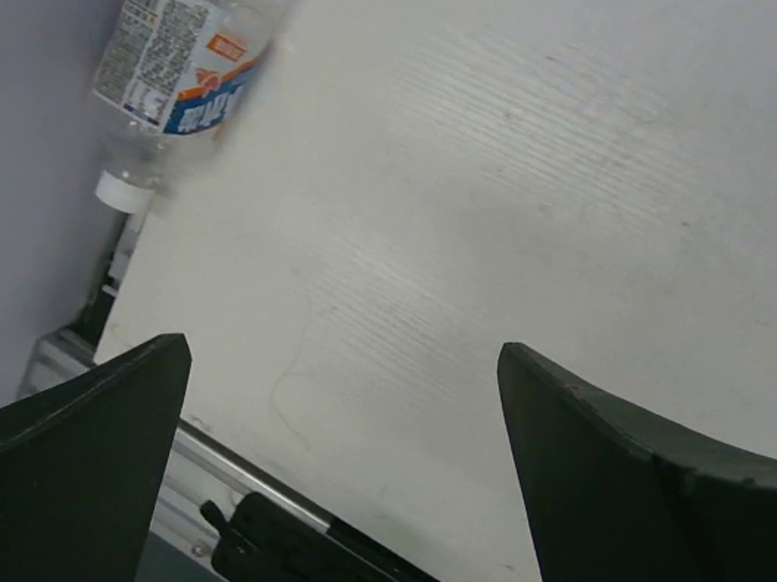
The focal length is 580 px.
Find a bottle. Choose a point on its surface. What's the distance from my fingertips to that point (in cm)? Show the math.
Where the fingertips would meet: at (340, 352), depth ≈ 14.9 cm
Bottle: at (208, 0), depth ≈ 29.5 cm
Forward = object depth - fingertip depth = 29.5 - 14.9 = 14.6 cm
Right of the fingertips ≈ -7.3 cm
Down from the fingertips ≈ -16.4 cm
Straight-line distance = √(forward² + right² + down²) = √(14.6² + (-7.3)² + (-16.4)²) = 23.1 cm
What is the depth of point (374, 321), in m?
0.364
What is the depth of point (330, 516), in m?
0.398
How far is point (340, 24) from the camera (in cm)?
33.9
